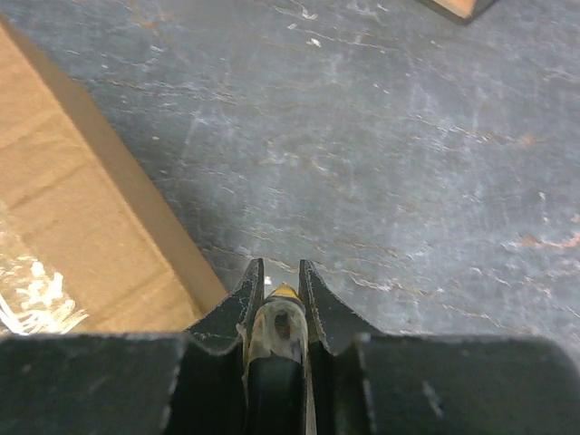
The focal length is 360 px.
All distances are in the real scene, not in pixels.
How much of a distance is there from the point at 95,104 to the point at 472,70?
33.4cm

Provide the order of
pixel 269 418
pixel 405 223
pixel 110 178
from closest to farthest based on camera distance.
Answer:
pixel 269 418, pixel 110 178, pixel 405 223

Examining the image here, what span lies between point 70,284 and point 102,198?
0.032m

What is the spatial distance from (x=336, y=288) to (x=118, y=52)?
247 mm

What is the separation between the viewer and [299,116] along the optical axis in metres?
0.292

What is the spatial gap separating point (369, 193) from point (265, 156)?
94 millimetres

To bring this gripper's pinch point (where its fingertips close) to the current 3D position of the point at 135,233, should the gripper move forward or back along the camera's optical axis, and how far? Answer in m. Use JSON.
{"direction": "back", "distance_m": 0.021}

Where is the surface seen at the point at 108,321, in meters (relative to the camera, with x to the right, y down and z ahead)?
(-0.064, 0.036, 0.124)

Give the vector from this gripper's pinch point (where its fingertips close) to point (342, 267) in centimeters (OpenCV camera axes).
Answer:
(4.6, 2.0, 14.4)

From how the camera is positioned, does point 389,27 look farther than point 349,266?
Yes

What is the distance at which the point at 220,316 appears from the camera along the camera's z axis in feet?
0.289

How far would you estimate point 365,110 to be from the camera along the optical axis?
30.8 cm

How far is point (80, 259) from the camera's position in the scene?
4.87 inches

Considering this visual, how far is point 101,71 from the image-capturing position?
257 millimetres

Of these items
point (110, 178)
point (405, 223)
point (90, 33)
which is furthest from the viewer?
point (405, 223)

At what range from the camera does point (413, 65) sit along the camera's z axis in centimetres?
32.3

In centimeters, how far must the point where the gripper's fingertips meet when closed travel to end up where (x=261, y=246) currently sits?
13.0

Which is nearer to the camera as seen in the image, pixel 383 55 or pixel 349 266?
pixel 349 266

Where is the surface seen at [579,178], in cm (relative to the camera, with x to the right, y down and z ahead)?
(30.2, -4.2, 36.3)

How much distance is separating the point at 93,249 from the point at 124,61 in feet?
0.639

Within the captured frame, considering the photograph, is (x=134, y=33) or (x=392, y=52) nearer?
(x=134, y=33)

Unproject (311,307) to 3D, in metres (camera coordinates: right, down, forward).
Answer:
(0.006, 0.024, 0.096)

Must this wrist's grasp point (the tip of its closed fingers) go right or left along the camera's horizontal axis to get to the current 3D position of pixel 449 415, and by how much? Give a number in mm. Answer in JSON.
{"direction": "right", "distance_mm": 16}

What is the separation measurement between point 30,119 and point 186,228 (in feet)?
0.488

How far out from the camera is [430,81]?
326 mm

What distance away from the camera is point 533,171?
13.74 inches

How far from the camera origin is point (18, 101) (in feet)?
0.401
